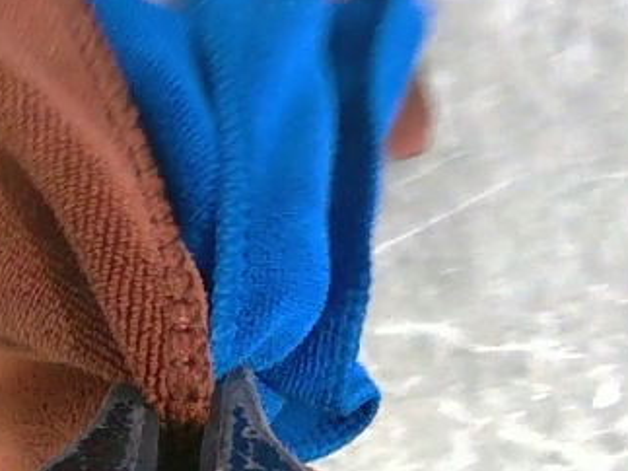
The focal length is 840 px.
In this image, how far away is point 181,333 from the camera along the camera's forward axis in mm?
133

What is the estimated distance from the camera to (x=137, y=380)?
132mm

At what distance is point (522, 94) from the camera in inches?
14.93

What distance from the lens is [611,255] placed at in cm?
43.1

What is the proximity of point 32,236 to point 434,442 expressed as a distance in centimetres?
28.9

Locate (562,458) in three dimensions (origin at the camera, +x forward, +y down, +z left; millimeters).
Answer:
(446, 117, -129)

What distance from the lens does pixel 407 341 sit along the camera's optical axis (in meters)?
0.376

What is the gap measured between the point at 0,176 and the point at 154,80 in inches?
1.39

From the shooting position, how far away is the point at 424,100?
349 mm

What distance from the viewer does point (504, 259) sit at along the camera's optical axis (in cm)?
39.5

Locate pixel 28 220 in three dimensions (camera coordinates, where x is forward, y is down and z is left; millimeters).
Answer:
(149, -3, 52)

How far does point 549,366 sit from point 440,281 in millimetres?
89

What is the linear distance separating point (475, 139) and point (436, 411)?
12.6 centimetres

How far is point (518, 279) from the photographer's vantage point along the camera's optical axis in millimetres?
402

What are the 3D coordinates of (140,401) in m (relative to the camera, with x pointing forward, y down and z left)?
(0.114, 0.023, 0.024)

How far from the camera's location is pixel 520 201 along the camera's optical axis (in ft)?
1.286

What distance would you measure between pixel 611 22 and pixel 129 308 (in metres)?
0.327
